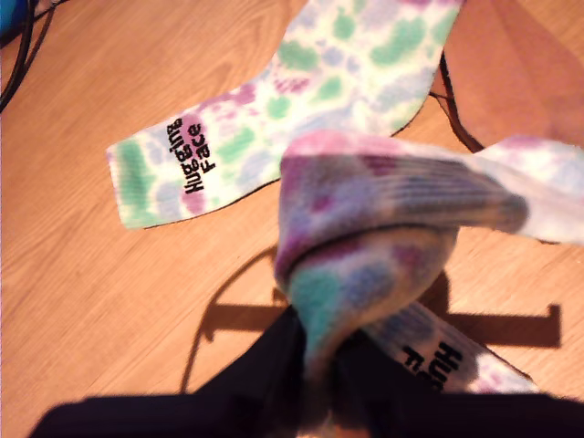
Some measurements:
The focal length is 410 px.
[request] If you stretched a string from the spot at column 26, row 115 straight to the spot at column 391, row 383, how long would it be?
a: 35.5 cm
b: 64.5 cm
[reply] a
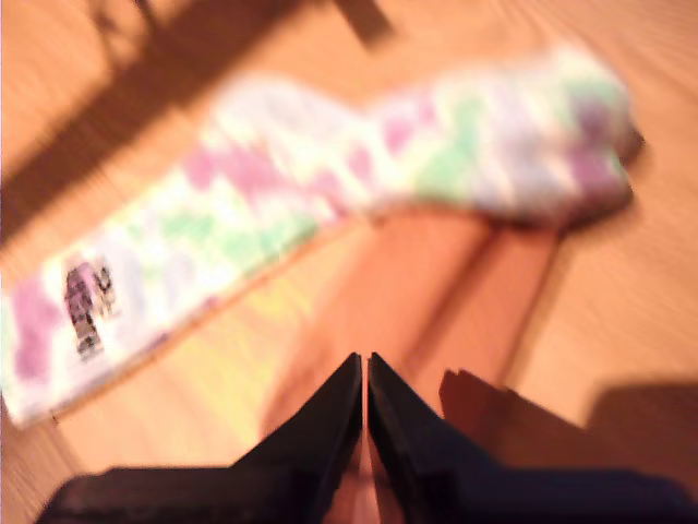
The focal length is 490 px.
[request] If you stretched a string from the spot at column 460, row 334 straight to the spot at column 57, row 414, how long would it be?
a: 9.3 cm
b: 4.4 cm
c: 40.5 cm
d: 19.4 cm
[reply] d
